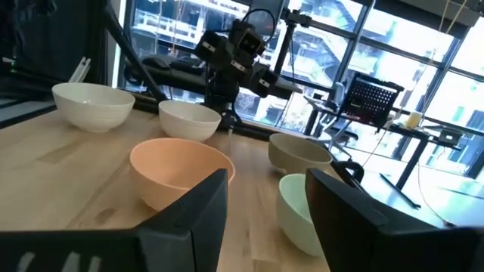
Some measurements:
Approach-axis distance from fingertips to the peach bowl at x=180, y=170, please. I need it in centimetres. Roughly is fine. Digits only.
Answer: 27
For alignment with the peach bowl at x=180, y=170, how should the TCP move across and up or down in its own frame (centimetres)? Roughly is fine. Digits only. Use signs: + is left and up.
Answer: 12, -14
